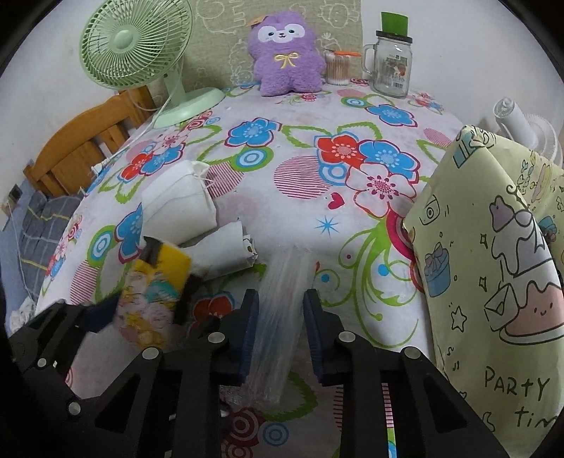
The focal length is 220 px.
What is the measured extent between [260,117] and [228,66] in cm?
27.4

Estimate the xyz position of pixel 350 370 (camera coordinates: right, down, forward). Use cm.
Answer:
(2.4, 4.4, 6.1)

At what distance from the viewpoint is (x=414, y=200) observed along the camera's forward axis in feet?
0.55

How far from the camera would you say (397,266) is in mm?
138

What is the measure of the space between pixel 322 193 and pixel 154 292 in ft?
0.50

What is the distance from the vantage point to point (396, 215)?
162mm

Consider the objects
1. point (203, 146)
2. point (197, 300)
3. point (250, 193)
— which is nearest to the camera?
point (197, 300)

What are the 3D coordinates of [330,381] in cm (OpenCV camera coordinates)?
(1.8, 4.9, 6.3)

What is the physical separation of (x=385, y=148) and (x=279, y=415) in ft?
0.88

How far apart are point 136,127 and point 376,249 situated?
663 millimetres

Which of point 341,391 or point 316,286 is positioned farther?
point 316,286

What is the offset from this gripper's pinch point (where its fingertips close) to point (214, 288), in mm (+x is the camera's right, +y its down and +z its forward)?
(-47, -3, 17)

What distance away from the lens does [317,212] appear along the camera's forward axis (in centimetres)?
17.2

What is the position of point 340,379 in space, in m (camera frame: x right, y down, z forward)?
(0.021, 0.049, 0.063)

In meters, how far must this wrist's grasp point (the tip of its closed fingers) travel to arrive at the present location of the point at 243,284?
0.03

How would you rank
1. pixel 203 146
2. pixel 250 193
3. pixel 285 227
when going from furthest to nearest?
pixel 203 146 > pixel 250 193 > pixel 285 227

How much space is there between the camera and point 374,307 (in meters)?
0.12

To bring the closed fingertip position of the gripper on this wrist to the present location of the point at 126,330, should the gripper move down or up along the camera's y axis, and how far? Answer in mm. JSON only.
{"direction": "down", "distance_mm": 22}

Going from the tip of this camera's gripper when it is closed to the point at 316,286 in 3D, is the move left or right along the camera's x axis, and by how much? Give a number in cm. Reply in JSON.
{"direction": "right", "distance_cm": 2.2}

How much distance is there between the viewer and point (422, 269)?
0.12 meters

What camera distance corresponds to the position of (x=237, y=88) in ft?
1.34

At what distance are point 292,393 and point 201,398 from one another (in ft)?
0.25

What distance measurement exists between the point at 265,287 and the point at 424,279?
105 millimetres

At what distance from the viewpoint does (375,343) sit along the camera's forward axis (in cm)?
11.2

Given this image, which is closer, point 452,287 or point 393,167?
point 452,287

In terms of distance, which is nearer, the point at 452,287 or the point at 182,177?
the point at 452,287

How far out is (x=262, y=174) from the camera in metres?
0.21
